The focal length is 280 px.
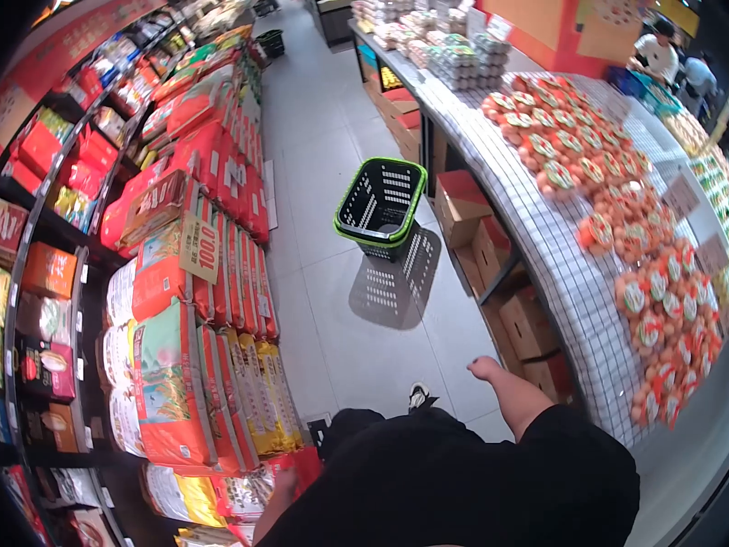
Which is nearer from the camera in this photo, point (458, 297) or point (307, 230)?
point (458, 297)

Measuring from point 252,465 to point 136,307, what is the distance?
0.825 m

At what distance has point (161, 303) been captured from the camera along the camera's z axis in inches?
35.27

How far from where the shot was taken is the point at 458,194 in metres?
1.309

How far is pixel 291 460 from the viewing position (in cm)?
109.8

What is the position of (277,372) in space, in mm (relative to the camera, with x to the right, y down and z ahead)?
(-521, 586, 1535)

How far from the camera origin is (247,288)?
148.0 centimetres

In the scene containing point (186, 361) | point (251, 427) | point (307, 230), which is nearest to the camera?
point (186, 361)

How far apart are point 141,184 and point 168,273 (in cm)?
108.2

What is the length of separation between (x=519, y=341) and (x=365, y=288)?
0.947 m

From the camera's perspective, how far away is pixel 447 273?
65.12 inches

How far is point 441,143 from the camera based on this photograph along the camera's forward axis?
129.9cm

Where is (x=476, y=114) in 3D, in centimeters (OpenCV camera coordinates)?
(43.7, -63.9, 91.7)

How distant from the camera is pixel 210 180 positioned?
129.5cm

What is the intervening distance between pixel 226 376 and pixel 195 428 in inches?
12.94

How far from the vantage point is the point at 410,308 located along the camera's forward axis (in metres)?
1.625

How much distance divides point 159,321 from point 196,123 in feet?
4.705

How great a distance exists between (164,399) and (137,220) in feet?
2.563

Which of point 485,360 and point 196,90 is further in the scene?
point 196,90

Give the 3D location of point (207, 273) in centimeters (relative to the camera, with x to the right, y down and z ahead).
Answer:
(-68.1, -0.4, 107.4)

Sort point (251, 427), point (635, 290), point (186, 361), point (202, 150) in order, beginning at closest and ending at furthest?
point (635, 290), point (186, 361), point (251, 427), point (202, 150)

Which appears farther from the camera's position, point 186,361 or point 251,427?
point 251,427

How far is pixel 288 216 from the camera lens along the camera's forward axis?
2.059 m
